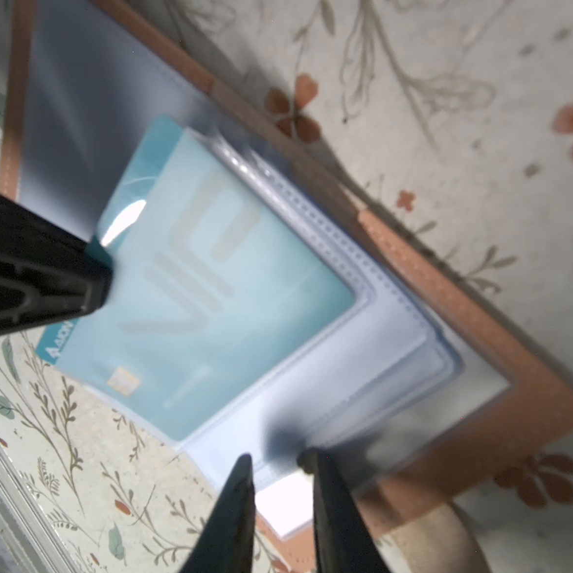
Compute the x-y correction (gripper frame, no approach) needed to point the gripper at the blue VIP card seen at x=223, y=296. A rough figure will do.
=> 0.02 metres left / 0.05 metres up.
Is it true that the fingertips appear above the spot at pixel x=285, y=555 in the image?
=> Yes.
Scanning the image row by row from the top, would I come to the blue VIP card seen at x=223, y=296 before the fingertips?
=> Yes.
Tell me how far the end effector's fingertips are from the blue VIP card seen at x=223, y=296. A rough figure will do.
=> About 0.05 metres.
